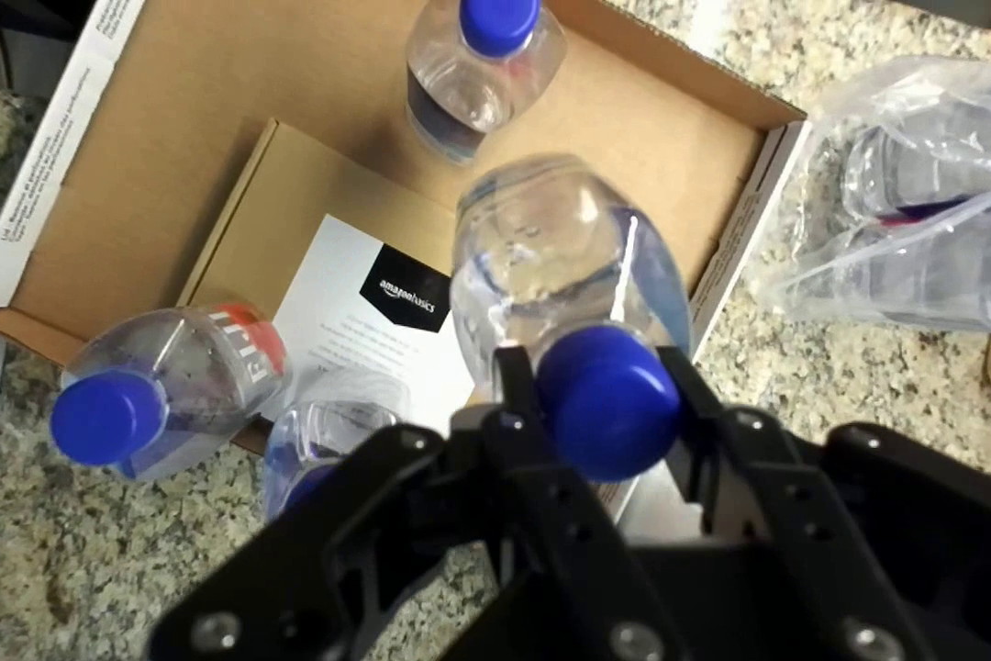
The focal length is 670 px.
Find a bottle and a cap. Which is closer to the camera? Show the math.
Bottle: pixel (170, 379), depth ≈ 25.4 cm
Cap: pixel (610, 400), depth ≈ 14.1 cm
Depths: 14.1 < 25.4
Closer to the camera: cap
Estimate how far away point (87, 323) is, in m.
0.418
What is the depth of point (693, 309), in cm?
44.9
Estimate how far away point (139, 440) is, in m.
0.232
